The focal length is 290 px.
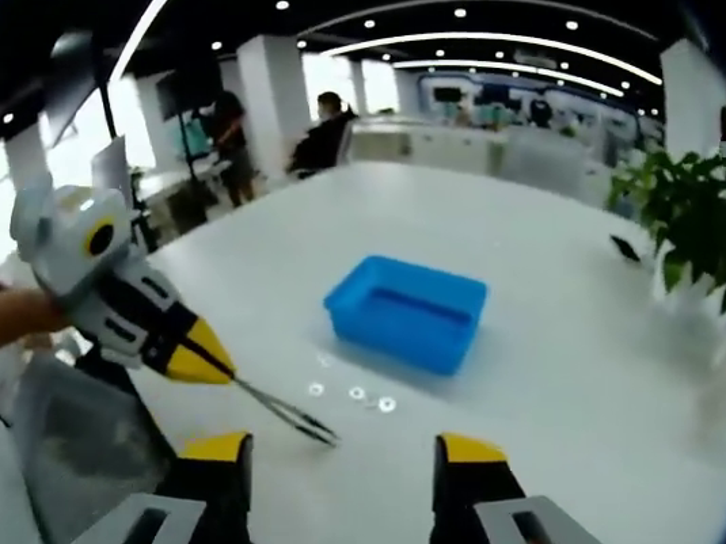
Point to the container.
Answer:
(407, 308)

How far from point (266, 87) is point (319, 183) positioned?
331.9 cm

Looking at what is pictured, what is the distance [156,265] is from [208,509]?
0.706 m

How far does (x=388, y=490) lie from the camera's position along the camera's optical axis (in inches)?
7.46

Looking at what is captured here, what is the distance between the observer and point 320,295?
1.403ft

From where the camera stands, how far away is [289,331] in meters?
0.362

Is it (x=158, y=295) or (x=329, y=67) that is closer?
(x=158, y=295)

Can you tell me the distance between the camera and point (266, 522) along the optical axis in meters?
0.160

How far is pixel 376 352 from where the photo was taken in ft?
1.070

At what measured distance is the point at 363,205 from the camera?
0.740 m

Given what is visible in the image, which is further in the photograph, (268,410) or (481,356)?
(481,356)

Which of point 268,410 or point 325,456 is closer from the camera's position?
point 325,456

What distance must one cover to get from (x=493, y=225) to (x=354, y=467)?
57.4 centimetres

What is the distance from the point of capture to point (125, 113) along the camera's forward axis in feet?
7.911

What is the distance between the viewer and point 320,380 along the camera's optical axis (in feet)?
0.969

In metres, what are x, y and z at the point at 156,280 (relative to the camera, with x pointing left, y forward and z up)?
(0.154, 0.176, -0.003)

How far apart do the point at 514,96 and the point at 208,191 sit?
16.737ft

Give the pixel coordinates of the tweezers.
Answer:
(285, 414)

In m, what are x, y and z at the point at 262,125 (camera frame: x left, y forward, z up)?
(1.384, 3.570, 2.135)
